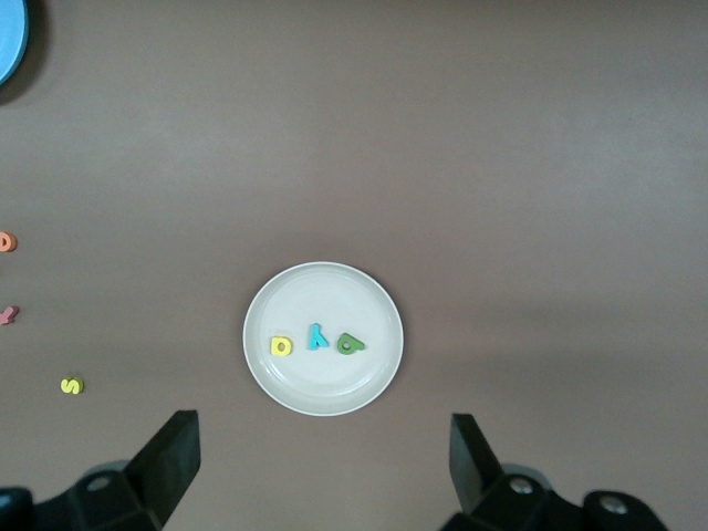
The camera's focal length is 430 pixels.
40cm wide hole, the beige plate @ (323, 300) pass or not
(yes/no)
Yes

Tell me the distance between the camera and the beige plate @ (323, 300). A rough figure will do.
54cm

